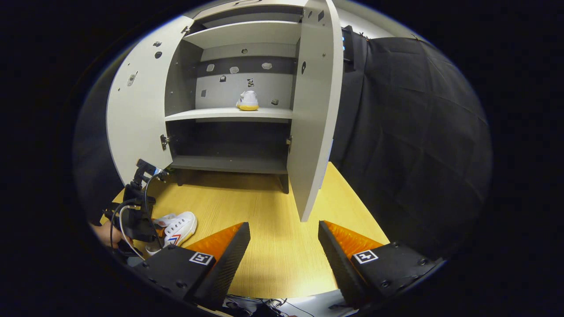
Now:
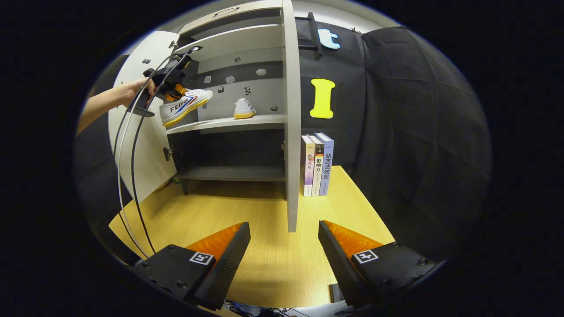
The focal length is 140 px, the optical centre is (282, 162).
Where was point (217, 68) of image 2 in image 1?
[221, 58]
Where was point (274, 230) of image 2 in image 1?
[275, 220]
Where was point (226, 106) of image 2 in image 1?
[227, 96]
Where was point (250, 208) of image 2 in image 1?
[249, 200]
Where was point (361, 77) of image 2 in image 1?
[359, 80]
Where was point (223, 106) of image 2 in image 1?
[223, 96]
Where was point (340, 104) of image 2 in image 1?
hidden
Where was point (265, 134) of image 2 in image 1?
[261, 127]
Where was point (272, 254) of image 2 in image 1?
[277, 244]
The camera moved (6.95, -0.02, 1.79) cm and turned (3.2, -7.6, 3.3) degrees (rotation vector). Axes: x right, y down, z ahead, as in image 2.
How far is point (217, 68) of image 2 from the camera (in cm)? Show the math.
In image 1: (221, 58)
Lens distortion: too large to triangulate
Depth by eye ≈ 51.9 cm
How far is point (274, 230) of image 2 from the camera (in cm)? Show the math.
In image 1: (275, 220)
Lens distortion: too large to triangulate
Depth by eye ≈ 38.6 cm
